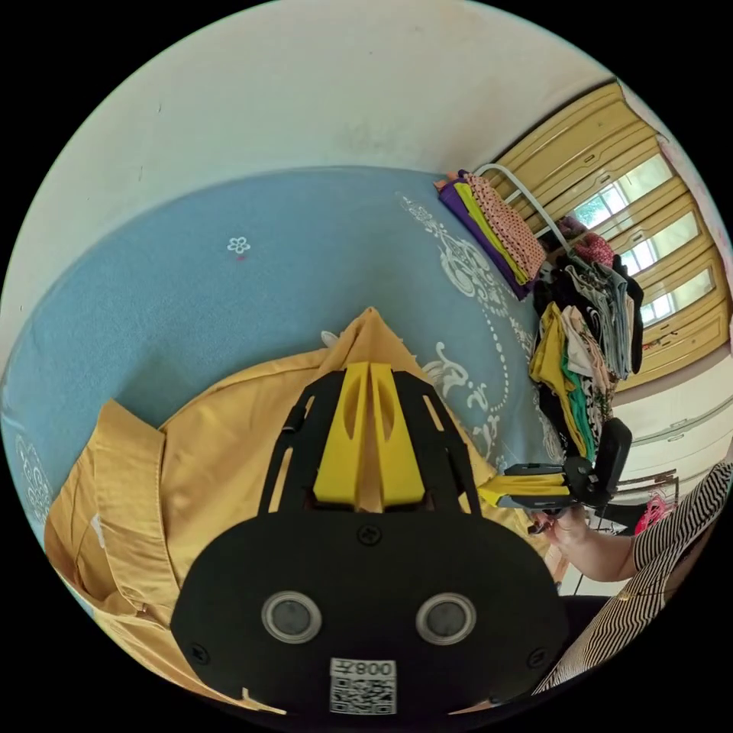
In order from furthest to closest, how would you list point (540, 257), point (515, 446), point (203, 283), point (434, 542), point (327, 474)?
point (540, 257)
point (515, 446)
point (203, 283)
point (327, 474)
point (434, 542)

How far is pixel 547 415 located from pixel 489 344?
248 mm

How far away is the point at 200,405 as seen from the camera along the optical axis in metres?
0.111

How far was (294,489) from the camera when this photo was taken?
6.2 cm

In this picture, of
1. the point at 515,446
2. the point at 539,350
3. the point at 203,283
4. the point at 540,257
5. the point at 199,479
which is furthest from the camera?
the point at 540,257

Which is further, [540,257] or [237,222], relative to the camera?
[540,257]

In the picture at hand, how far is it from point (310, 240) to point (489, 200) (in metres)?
0.529

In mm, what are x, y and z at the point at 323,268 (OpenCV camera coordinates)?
(-46, -104, 198)

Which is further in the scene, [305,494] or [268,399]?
[268,399]

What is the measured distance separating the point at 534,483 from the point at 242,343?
0.300 metres

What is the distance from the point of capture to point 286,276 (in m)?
0.176

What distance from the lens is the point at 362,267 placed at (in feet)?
0.737

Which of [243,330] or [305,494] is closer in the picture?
[305,494]

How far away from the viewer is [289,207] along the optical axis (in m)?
0.197

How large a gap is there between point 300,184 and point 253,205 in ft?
0.289

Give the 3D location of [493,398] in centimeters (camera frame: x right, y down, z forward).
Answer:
(18.4, 3.8, 28.4)

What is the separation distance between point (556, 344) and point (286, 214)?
550 mm

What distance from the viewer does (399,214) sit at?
30.4 cm

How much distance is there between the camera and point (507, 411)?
0.294 m

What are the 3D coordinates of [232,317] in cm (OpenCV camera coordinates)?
(-10.6, -4.3, 14.4)

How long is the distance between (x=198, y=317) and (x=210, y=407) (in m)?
0.072

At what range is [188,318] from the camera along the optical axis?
0.412 feet

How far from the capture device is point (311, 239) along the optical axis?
20.1 cm
